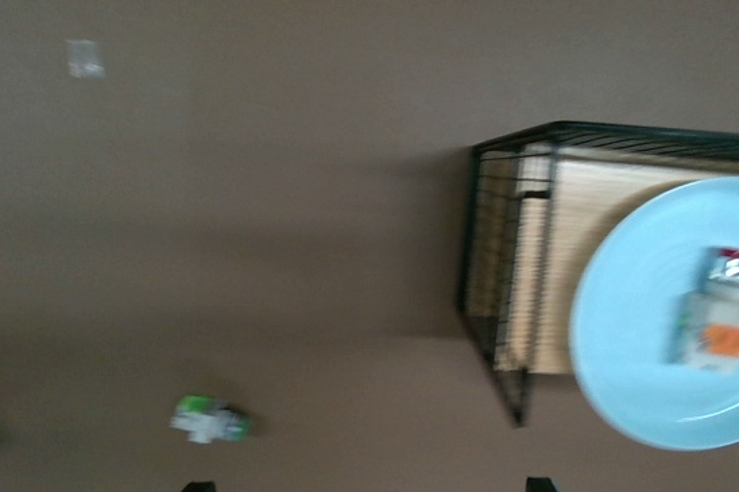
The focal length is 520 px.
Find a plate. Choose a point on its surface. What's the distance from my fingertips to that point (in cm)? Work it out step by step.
Where the fingertips would meet: at (374, 491), depth ≈ 16.4 cm
Plate: at (665, 403), depth ≈ 37.2 cm
Ahead = object depth − fingertip depth = 37.2 − 16.4 = 20.8 cm
Right of the fingertips ≈ 19.5 cm
Down from the fingertips ≈ 1.6 cm
Total distance = √(ahead² + right² + down²) = √(20.8² + 19.5² + 1.6²) = 28.6 cm
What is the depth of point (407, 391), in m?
0.535
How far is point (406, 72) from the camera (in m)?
0.461
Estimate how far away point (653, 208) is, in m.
0.327
